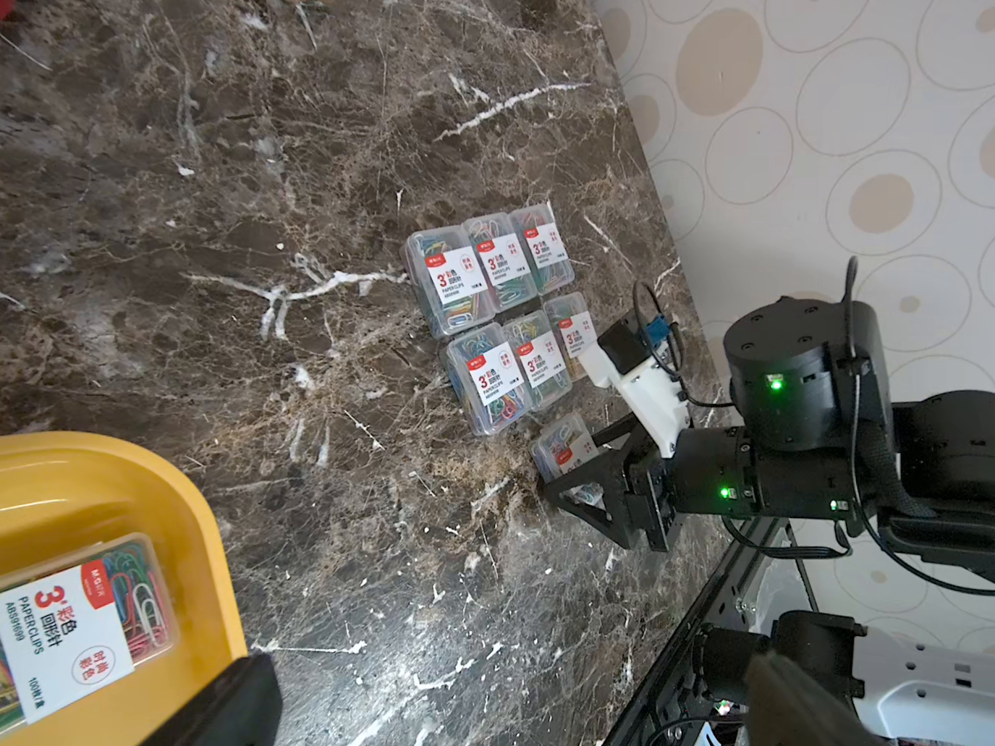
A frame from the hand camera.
what's the forward distance to the mustard-yellow storage box at (47, 490) from the fingertips along the tool axis
Tell me briefly.
Answer:
4.1 in or so.
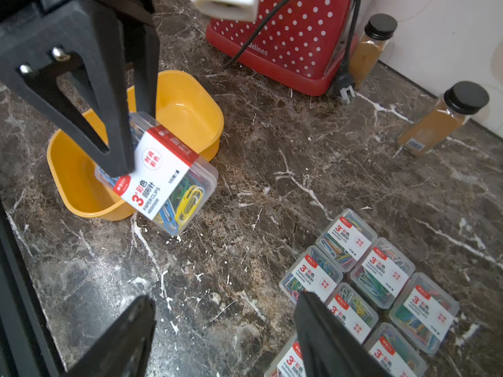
what's the forward distance to the red white-dotted toaster at (286, 42) from the fingertips along the tool axis
Tell me briefly.
Answer:
14.1 in or so.
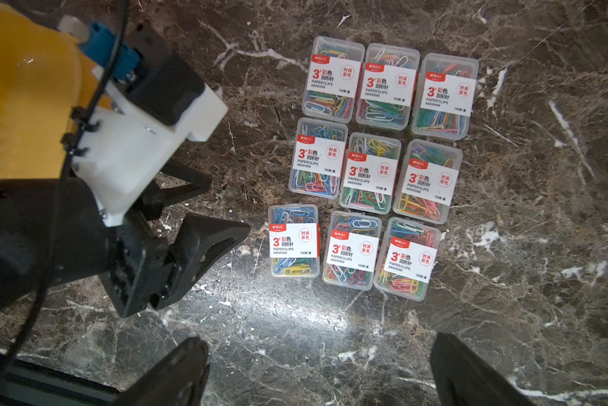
what's the forward distance to the paper clips at (371, 173) from the fingertips along the tool axis
Tell me briefly.
Answer:
6.3 in or so.
